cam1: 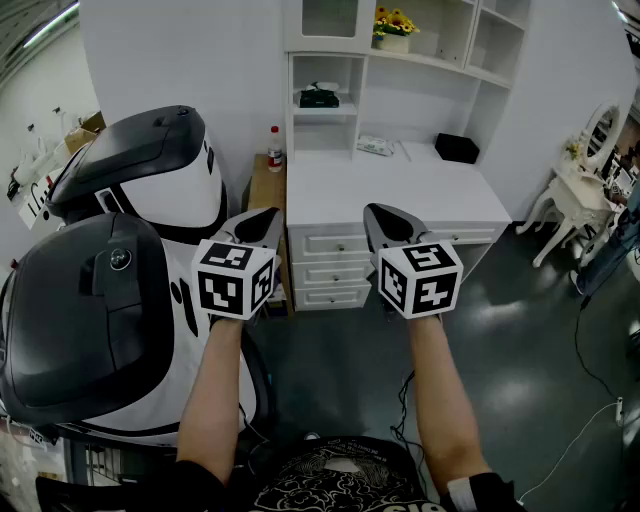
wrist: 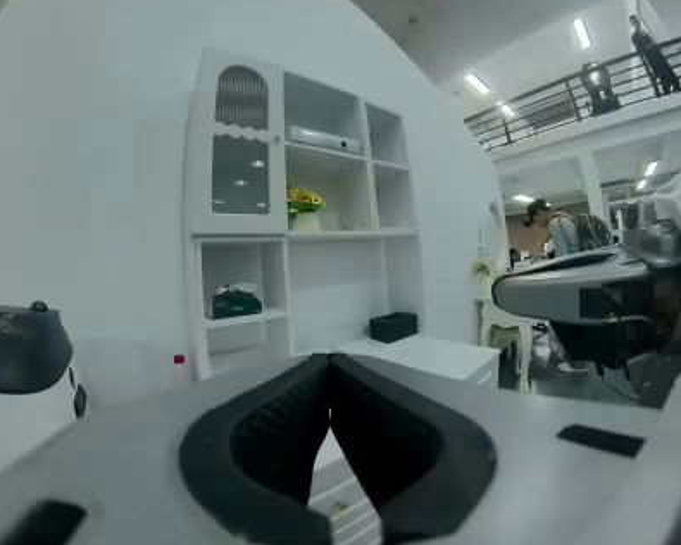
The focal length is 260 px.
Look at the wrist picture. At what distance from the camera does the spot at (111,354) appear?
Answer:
703 millimeters
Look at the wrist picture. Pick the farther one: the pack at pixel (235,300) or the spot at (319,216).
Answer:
The spot at (319,216)
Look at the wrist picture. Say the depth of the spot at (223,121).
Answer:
668 millimeters
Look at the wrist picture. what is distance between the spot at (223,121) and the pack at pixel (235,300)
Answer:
558 millimeters
